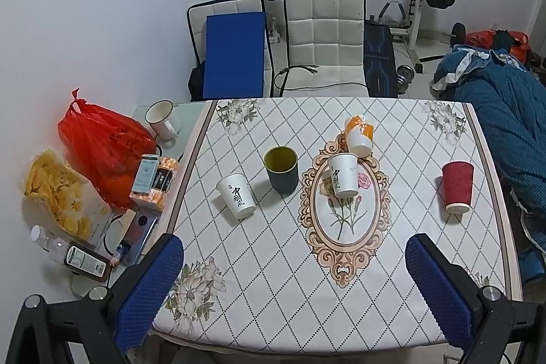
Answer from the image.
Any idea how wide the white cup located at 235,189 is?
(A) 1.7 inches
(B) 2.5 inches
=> B
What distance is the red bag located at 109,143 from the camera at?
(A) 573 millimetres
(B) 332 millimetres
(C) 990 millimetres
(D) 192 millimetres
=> A
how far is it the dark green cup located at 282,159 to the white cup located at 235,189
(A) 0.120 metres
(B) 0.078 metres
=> A
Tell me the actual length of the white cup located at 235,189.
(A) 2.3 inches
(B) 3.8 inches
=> B
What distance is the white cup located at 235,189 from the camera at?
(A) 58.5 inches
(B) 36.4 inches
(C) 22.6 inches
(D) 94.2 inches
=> C
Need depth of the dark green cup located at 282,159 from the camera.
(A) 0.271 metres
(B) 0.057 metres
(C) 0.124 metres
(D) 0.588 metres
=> D
